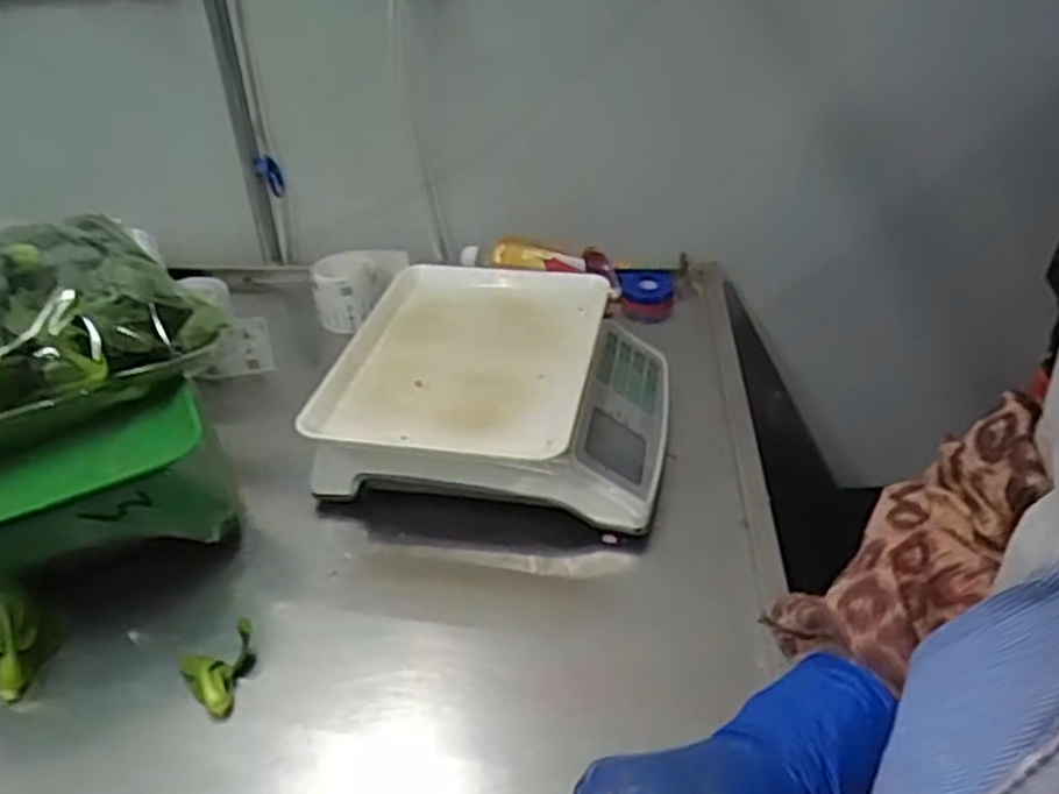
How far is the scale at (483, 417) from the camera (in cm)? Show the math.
Edges: (296, 417), (669, 417)
Real size ≈ 32.6 cm
Size in the image = 669 - 296 = 373 px
Focal length ≈ 870 px
Distance = focal length * real size / size in the image = 870 * 32.6 / 373 = 76.0 cm
